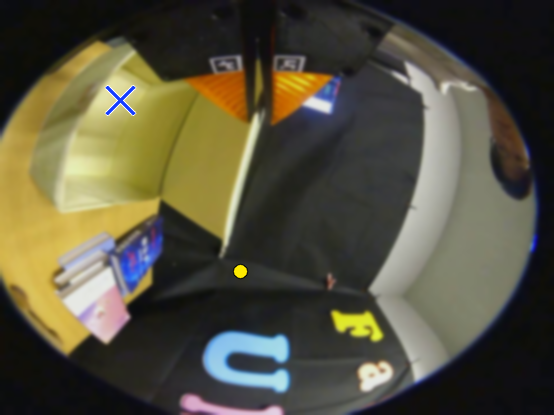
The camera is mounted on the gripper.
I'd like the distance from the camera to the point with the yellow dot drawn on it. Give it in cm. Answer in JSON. {"estimate_cm": 97.2}
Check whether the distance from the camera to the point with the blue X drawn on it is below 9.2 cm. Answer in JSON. {"estimate": false}
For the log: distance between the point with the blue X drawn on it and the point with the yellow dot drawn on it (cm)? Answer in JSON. {"estimate_cm": 100.1}
